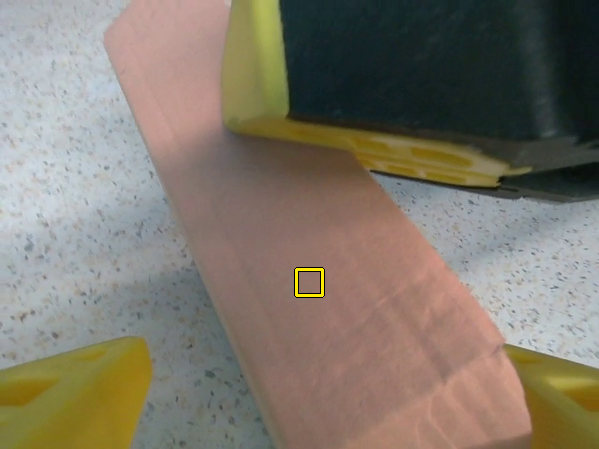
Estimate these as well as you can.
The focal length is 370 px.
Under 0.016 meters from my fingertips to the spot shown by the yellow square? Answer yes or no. No
